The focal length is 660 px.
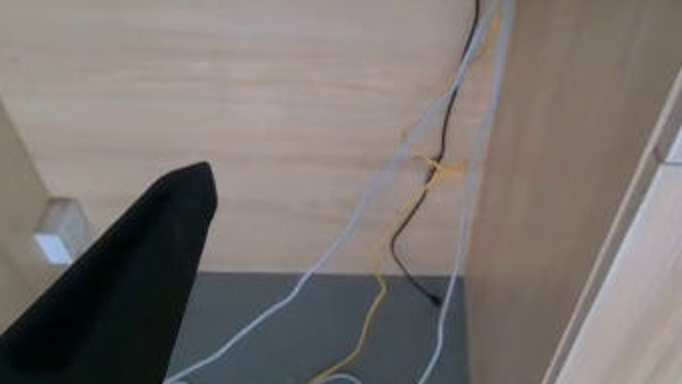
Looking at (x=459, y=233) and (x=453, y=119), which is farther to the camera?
(x=459, y=233)

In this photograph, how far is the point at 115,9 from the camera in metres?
0.966

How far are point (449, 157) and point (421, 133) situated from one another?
0.223 ft

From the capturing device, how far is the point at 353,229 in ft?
4.119

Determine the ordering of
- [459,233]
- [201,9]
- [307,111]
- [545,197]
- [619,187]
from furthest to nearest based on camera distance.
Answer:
[459,233] → [307,111] → [201,9] → [545,197] → [619,187]

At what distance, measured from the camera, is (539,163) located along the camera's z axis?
712 mm

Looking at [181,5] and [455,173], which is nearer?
[181,5]

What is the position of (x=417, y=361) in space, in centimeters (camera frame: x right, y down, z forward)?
(14.4, 31.5, 121.7)

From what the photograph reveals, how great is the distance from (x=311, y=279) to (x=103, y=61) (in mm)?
563

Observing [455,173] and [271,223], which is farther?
[271,223]

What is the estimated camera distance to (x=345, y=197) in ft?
3.915

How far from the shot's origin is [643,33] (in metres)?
0.422

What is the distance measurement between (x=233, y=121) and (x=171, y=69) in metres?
0.123

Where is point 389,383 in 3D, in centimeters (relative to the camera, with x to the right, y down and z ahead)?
(9.1, 34.8, 119.6)

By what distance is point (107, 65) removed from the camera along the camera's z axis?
1035mm

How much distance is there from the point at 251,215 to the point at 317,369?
307mm

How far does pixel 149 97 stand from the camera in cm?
107.1

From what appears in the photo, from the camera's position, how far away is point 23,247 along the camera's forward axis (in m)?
1.158

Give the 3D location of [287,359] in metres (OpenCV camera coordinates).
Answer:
(-0.094, 0.311, 1.243)

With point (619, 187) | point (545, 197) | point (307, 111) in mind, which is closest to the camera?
point (619, 187)

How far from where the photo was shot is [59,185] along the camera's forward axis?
48.63 inches

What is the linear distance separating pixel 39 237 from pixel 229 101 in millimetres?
421

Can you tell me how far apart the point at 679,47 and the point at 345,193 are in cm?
84.5
